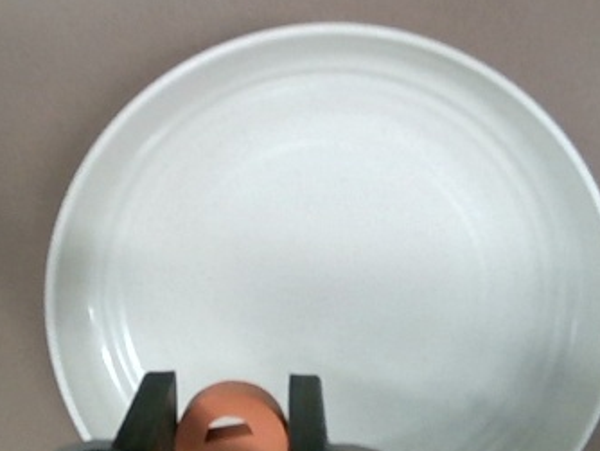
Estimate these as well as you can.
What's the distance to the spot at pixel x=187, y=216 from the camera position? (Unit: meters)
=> Approximately 0.256 m
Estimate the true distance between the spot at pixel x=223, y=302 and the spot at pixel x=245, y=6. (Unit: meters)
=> Approximately 0.110 m
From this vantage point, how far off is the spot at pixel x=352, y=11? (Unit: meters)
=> Approximately 0.248 m
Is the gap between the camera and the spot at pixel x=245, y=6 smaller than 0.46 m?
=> Yes
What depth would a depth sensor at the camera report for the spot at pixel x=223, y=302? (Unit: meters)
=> Approximately 0.263 m
